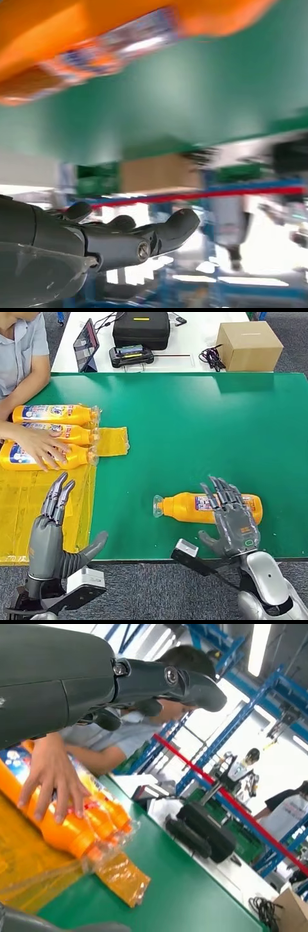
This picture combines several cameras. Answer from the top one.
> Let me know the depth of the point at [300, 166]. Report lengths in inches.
35.5 inches.
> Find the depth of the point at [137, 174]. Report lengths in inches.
36.1 inches.
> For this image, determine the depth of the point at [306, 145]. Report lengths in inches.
31.3 inches.
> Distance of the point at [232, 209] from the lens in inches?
115.8 inches.
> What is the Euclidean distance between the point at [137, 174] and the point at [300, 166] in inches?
19.9 inches.
